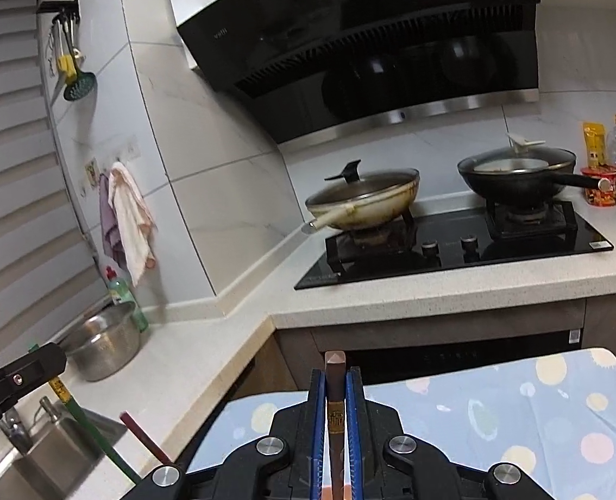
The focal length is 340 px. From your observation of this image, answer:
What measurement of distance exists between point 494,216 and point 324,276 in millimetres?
486

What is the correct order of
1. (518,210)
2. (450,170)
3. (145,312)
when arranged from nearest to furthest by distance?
(518,210), (145,312), (450,170)

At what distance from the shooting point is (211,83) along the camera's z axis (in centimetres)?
87.9

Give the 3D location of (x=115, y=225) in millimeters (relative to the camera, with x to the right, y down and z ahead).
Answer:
(-512, -81, 796)

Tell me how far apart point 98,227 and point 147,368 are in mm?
507

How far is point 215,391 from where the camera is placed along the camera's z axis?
21.99 inches

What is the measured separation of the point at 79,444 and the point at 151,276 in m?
0.510

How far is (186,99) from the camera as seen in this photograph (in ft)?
2.669

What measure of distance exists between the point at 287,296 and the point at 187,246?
277mm

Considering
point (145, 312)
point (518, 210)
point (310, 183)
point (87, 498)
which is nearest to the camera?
point (87, 498)

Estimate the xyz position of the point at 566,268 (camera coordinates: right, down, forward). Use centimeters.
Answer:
(49.1, 1.8, 50.7)

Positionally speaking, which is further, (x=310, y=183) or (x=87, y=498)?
(x=310, y=183)

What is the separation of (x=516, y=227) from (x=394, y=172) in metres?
0.352

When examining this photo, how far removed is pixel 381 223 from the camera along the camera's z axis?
33.58 inches

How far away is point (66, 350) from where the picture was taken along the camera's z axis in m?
0.715

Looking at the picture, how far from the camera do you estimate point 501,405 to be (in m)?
0.363

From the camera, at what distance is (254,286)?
0.939 metres

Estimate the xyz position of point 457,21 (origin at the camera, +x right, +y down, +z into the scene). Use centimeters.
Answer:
(35.5, -60.3, 65.1)

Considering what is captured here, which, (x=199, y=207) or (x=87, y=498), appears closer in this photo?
(x=87, y=498)

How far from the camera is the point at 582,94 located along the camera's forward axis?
2.433 ft

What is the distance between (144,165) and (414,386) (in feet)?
2.485

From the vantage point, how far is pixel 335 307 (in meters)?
0.681

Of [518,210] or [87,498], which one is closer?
[87,498]
